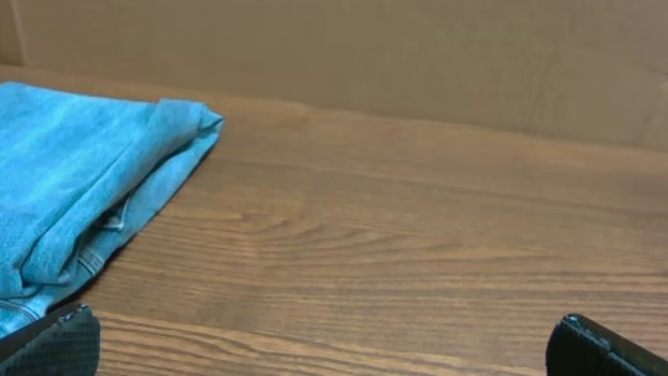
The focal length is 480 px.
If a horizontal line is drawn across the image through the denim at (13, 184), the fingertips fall below it.
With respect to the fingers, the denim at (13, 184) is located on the left.
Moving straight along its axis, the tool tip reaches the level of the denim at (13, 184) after 22.7 cm.
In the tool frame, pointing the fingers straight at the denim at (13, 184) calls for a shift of 22.5 cm left and 9.1 cm down.
